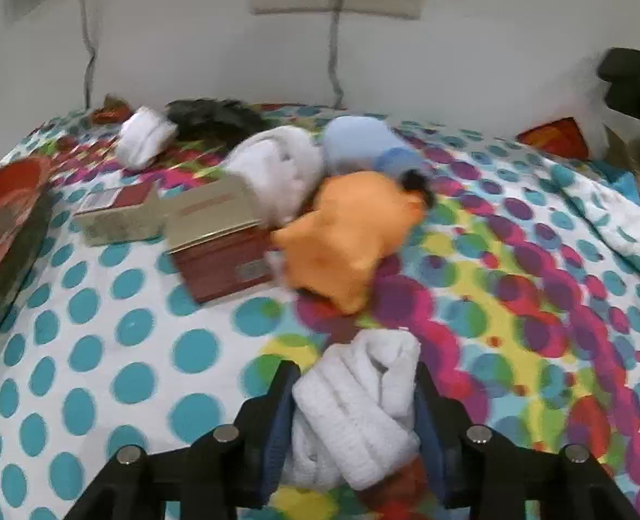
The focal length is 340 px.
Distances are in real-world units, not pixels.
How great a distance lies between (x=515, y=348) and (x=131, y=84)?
50.4 centimetres

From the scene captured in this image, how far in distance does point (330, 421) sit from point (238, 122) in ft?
0.753

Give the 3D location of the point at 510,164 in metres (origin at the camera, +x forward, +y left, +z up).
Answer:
(0.275, -0.180, 0.095)

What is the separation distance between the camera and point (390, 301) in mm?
167

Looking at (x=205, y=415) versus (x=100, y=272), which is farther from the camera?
(x=100, y=272)

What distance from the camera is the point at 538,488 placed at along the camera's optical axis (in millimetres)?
53

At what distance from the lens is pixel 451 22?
0.818ft

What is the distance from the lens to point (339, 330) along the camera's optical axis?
15.6cm

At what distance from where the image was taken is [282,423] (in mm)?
87

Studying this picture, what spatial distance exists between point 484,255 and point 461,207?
4.9 centimetres

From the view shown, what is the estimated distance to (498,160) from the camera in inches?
10.98

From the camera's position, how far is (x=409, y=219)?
16.5cm

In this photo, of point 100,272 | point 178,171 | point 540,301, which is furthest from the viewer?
point 178,171

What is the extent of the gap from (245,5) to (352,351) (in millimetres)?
358

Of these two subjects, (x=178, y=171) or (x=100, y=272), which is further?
(x=178, y=171)

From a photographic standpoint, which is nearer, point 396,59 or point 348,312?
point 348,312

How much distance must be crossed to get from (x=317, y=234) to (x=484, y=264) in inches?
4.27

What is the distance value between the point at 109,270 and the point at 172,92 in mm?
288

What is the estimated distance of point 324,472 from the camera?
8.6 cm

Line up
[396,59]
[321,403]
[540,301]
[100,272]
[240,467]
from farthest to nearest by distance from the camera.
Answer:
[396,59] → [100,272] → [540,301] → [321,403] → [240,467]

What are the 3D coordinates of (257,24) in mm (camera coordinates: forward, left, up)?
(291, 72, 252)

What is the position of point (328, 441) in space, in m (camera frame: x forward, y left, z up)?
(0.086, -0.002, -0.052)

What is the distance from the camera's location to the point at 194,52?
32.2 cm
